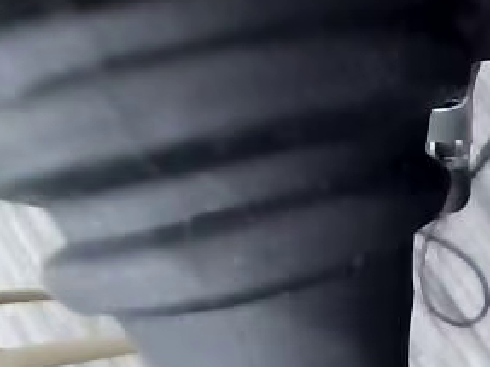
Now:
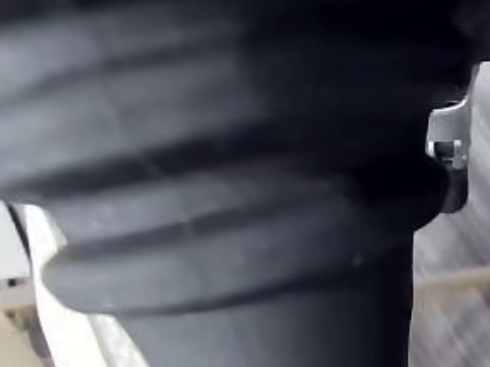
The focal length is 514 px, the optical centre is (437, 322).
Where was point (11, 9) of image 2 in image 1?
on the gripper
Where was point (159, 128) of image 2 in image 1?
on the gripper
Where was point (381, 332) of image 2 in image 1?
on the gripper
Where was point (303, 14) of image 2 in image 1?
on the gripper
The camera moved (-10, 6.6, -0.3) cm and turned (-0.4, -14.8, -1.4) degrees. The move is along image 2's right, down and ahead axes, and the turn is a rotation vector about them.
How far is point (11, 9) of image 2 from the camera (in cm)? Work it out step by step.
Match in image 1: it moves with the camera, so can't triangulate
Depth ≈ 4.2 cm
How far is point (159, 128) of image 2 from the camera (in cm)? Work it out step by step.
Match in image 1: it moves with the camera, so can't triangulate
Depth ≈ 4.8 cm
